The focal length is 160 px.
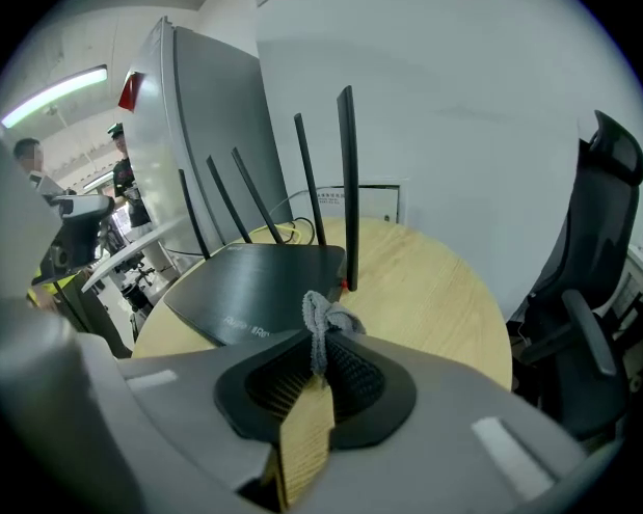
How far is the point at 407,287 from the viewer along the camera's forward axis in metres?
0.184

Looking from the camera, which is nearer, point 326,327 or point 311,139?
point 326,327

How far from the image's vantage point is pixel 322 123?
344mm

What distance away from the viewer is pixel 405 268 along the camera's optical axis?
0.214 meters

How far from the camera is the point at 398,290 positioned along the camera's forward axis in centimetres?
18.4

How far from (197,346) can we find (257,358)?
16.2cm

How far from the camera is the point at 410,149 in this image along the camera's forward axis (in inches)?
10.97

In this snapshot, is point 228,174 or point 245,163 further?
point 245,163

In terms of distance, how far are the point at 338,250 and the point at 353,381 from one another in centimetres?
15.4

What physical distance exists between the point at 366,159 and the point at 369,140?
0.154ft

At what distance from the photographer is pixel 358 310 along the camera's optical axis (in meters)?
0.169

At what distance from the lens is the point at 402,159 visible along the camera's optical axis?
30.2 centimetres

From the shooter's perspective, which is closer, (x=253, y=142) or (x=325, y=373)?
(x=325, y=373)

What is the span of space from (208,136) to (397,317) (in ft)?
2.080

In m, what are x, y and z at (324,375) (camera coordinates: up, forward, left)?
(-0.087, 0.099, -0.002)

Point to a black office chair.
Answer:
(589,304)

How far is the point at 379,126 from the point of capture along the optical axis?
28.3 centimetres

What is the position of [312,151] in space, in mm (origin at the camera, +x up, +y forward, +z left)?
(314, 410, 28)

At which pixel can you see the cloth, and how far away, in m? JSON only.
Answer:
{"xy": [322, 313], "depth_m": 0.108}
